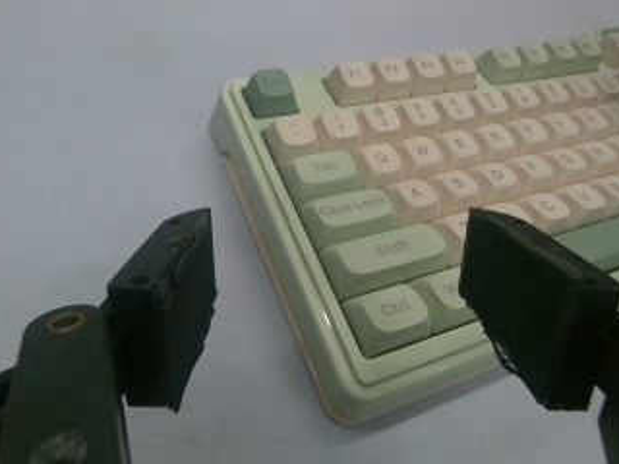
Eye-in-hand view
Input: With the gripper fingers opening to 4cm, is the Shift key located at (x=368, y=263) too wide to fit between them? Return a boolean.
Output: false
Input: To put the keyboard located at (x=374, y=145) at the Shift key, which way in the frame must it move? Answer with up or down.
Output: down
